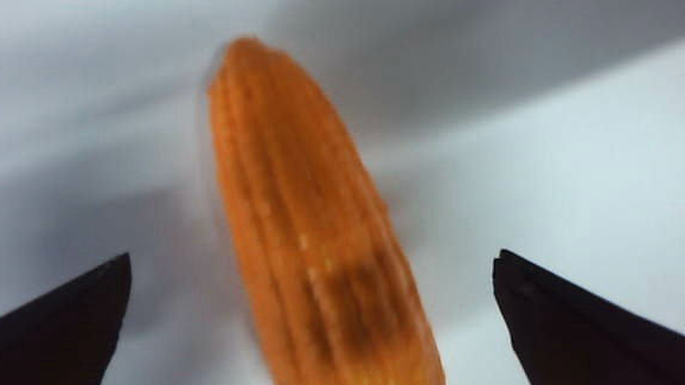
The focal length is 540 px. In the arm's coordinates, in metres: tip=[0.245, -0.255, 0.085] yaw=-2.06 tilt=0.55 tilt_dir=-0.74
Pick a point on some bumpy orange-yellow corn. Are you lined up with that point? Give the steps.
Bumpy orange-yellow corn: at (349, 347)
Where the gripper would land: (309, 269)
Gap right in the image: about 0.011 m
Gap up in the image: about -0.020 m
Image right, in the arm's axes = (cos(yaw), sin(yaw)) = (cos(-2.06), sin(-2.06)) = (-0.470, -0.883)
Image up, in the arm's axes = (-sin(yaw), cos(yaw)) = (0.883, -0.470)
Move = gap right * image right + gap up * image up = 0.011 * (-0.470, -0.883) + (-0.020) * (0.883, -0.470) = (-0.023, 0.000) m
Goal = tip + move = (0.245, -0.255) + (-0.023, 0.000) = (0.222, -0.255) m
Length of the move = sqrt((-0.023)^2 + 0.000^2) = 0.023 m
Lined up (within 0.02 m)? 0.023 >= 0.02, so no
